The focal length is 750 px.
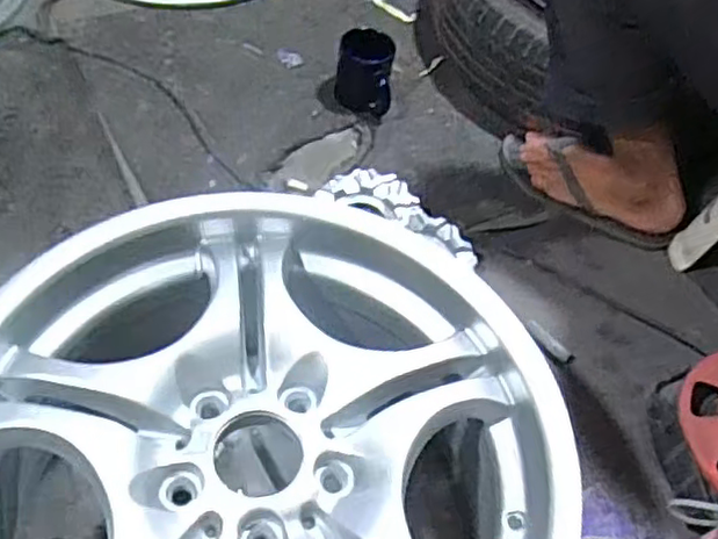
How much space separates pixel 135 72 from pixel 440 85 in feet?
1.466

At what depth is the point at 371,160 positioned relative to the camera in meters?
1.035

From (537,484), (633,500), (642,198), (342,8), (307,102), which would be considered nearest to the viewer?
(537,484)

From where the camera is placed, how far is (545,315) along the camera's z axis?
2.978 ft

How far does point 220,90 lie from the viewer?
1078 millimetres

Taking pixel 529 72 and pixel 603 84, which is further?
pixel 529 72

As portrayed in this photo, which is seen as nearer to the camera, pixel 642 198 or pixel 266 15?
pixel 642 198

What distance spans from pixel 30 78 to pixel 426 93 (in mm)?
560

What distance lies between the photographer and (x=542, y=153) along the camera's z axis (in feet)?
3.418

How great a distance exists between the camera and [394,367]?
24.24 inches

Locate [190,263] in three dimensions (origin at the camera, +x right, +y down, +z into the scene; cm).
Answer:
(-14.9, -0.6, 66.9)

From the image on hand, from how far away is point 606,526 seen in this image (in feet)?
2.495

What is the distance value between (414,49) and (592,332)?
0.537 metres

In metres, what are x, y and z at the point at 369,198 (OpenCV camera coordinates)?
(0.013, -0.089, 0.937)

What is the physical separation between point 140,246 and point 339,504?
0.911ft

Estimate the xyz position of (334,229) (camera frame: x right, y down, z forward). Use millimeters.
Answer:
(-22, -36, 685)

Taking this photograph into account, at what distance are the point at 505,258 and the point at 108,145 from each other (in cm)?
54.0

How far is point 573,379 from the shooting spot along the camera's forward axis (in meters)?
0.861

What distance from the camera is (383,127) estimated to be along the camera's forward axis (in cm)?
107.6

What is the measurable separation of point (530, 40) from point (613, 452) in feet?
1.729

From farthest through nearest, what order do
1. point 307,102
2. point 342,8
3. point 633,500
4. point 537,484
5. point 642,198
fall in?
point 342,8
point 307,102
point 642,198
point 633,500
point 537,484

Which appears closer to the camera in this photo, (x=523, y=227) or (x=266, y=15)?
(x=523, y=227)

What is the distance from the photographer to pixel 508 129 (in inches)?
42.51
